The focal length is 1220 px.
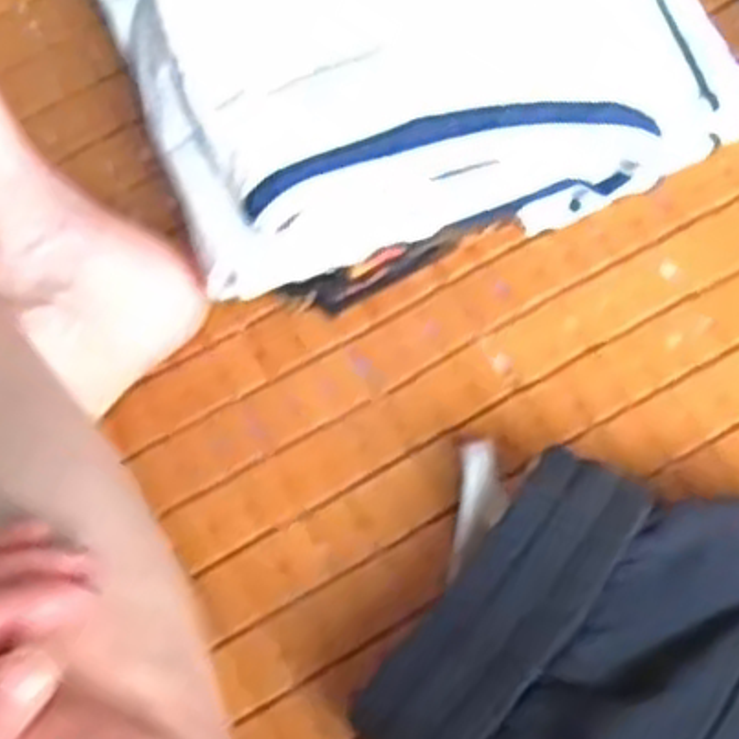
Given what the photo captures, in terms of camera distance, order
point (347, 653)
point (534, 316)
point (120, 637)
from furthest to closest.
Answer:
1. point (534, 316)
2. point (347, 653)
3. point (120, 637)

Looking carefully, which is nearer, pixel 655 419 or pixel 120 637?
pixel 120 637

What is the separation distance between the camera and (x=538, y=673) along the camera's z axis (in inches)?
19.66

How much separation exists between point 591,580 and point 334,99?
0.794 ft

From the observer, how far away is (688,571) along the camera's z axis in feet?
1.669

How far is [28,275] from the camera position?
57.9cm

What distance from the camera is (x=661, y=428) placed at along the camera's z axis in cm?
58.2

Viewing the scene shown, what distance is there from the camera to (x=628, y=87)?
623mm

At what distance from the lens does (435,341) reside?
615 millimetres

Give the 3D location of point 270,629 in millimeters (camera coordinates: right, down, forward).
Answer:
(-45, 121, 565)

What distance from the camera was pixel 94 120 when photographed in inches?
26.80

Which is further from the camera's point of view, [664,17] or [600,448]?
[664,17]

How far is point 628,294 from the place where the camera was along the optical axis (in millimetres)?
615

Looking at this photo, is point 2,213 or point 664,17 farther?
point 664,17

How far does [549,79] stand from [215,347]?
0.709 feet

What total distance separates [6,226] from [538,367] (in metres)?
0.261

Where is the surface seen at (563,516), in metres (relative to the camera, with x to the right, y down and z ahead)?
(0.083, 0.062, 0.512)

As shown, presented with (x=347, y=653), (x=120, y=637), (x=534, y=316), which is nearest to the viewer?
(x=120, y=637)

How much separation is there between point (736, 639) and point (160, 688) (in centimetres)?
26.7

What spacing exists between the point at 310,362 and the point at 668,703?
0.793ft

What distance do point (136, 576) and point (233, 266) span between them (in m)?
0.202

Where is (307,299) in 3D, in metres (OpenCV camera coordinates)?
(-0.031, -0.035, 0.627)

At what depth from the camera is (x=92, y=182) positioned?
0.673 m
